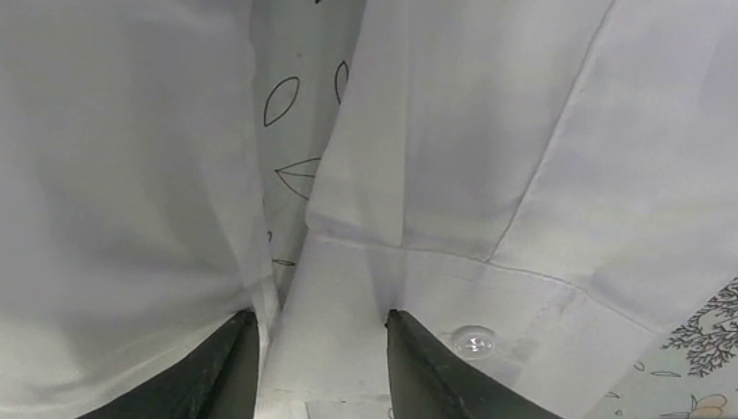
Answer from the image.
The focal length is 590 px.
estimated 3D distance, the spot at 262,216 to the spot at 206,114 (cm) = 2.7
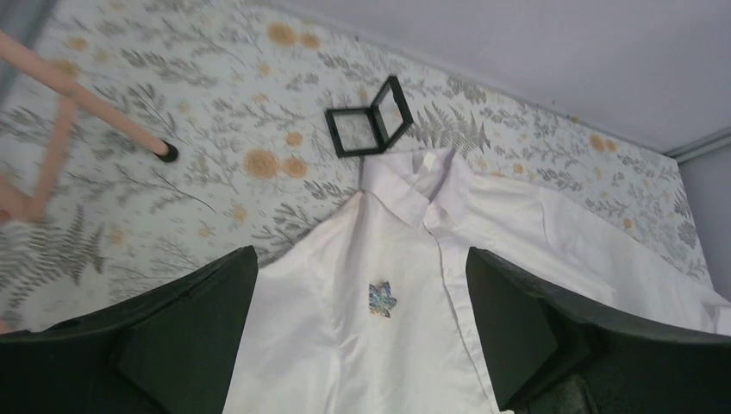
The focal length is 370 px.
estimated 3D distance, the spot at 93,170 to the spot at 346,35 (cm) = 38.0
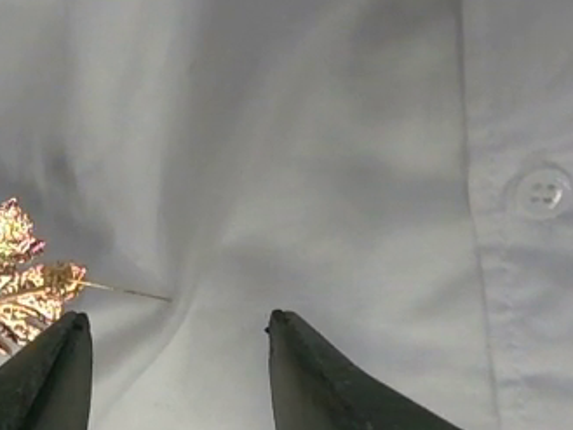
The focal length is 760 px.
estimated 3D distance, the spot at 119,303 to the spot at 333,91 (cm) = 9.0
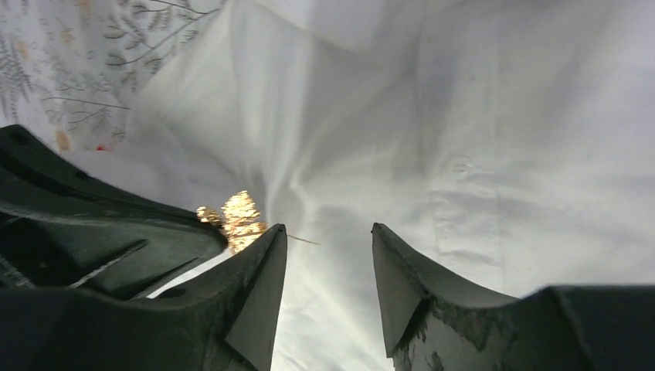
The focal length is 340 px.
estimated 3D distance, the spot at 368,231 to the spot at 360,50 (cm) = 9.1
